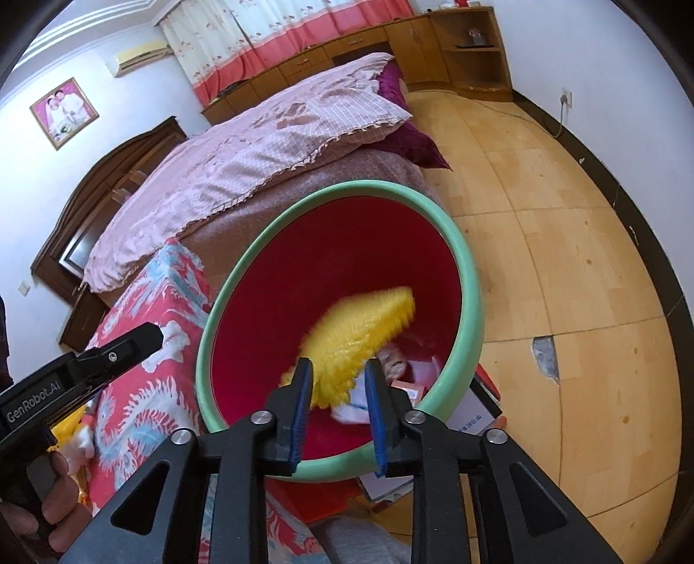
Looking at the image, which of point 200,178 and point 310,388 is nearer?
point 310,388

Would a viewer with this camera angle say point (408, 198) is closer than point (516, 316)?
Yes

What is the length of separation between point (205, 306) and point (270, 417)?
32.4 cm

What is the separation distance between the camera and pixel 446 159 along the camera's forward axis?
1.109 m

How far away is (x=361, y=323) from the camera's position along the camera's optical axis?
0.507 ft

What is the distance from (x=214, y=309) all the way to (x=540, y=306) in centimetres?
76.0

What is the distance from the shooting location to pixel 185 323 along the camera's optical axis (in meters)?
0.252

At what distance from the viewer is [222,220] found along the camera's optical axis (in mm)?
616

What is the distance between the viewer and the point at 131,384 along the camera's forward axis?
0.206 meters

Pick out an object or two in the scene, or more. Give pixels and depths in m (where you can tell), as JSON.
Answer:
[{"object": "pink checked cover", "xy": [260, 148], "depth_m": 0.561}, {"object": "air conditioner", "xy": [141, 54]}]

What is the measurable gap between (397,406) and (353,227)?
207 mm

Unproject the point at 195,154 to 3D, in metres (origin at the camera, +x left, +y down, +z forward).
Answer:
(0.995, -0.975, 1.443)

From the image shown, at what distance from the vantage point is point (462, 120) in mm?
1308

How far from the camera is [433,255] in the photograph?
0.703 feet

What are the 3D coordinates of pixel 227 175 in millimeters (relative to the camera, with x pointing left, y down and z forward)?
(300, -324, 614)

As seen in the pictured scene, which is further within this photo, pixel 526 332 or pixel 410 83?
pixel 410 83

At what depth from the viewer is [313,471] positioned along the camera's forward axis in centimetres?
12.0

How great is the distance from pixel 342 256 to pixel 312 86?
1.289m
